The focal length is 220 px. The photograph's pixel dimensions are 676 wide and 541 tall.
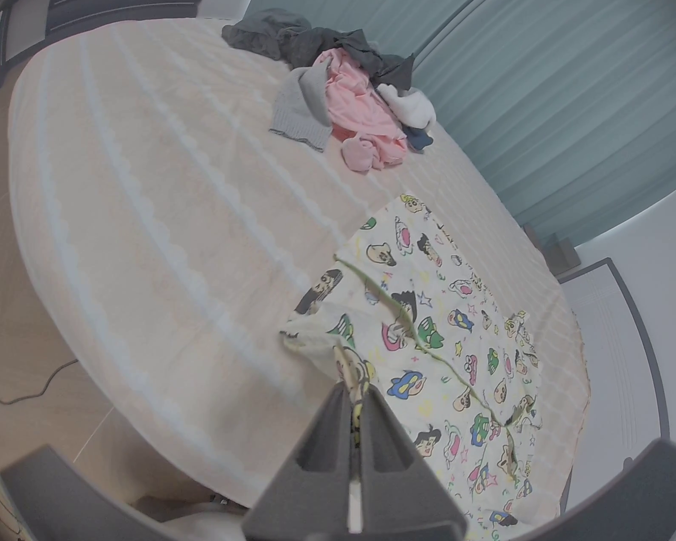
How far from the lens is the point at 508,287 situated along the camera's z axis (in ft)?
1.73

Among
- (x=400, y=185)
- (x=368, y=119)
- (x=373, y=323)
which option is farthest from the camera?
(x=400, y=185)

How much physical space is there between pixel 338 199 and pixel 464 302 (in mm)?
263

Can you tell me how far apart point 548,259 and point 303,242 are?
182.9cm

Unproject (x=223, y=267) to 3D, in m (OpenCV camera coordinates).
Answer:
(-0.097, -0.002, 0.177)

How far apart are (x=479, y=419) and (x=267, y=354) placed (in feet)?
1.05

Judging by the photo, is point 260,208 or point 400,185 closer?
point 260,208

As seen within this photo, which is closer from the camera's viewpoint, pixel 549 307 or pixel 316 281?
pixel 316 281

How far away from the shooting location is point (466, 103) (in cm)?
103.2

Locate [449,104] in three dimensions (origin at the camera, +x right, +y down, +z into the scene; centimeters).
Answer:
(68.6, -105.9, 109.3)

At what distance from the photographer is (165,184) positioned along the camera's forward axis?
0.17 metres

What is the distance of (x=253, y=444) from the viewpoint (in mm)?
134

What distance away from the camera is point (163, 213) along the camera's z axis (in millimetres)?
164

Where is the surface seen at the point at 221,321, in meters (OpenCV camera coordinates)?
(-0.090, 0.039, 0.159)

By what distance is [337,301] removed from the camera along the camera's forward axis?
21.4cm

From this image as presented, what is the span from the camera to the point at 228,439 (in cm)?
12.9

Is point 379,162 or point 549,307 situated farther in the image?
point 549,307

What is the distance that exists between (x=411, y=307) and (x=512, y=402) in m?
0.33

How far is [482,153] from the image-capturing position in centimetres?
117.3

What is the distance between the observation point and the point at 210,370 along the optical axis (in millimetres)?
141

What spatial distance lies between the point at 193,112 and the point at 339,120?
0.714 ft

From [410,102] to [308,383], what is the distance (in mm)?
529

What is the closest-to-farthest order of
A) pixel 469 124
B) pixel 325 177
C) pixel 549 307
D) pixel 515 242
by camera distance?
pixel 325 177, pixel 549 307, pixel 515 242, pixel 469 124
